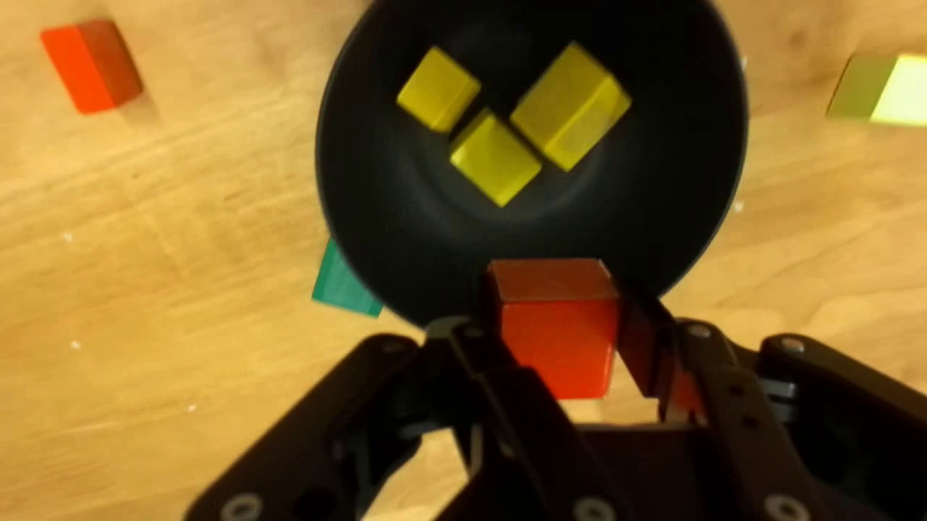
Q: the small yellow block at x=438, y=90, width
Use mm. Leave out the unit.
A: 28
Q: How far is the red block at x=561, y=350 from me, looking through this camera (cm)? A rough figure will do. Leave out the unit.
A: 15
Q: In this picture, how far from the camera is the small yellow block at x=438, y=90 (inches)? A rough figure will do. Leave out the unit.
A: 9
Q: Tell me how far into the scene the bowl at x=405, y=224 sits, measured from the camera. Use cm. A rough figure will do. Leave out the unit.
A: 27
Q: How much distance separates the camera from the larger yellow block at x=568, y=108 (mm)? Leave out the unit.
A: 227
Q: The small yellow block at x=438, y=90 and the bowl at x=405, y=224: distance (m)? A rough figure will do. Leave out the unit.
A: 0.07
